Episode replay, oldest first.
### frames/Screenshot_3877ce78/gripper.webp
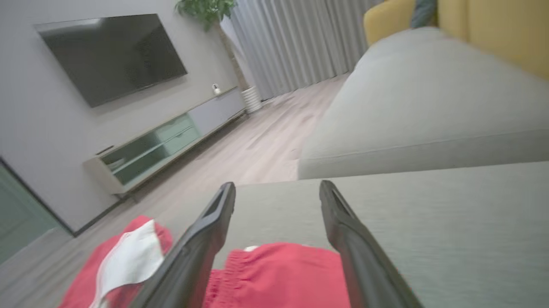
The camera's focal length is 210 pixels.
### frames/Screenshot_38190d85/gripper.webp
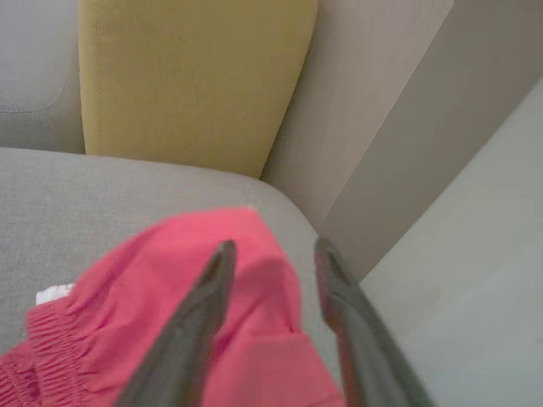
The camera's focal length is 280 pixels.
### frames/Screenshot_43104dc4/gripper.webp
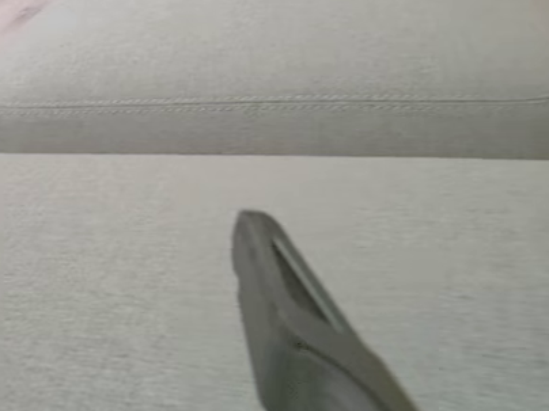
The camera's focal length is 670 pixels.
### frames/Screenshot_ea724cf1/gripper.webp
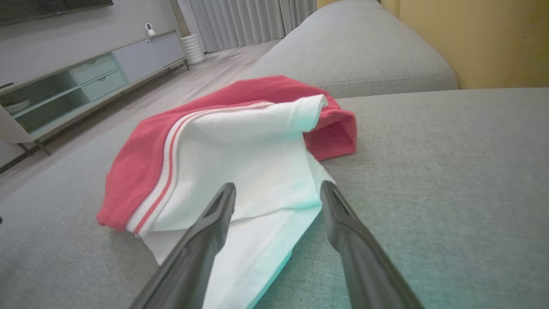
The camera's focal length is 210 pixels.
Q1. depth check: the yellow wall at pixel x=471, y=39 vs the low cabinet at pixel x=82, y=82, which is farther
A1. low cabinet

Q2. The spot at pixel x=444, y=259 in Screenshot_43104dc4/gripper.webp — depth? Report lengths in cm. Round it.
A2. 27

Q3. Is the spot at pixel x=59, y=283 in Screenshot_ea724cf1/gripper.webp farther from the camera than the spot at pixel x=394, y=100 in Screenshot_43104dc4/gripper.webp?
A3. no

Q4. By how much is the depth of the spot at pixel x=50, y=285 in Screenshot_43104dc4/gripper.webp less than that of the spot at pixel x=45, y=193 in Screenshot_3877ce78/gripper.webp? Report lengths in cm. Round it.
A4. 135

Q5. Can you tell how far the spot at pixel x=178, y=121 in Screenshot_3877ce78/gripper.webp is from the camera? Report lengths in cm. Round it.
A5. 226

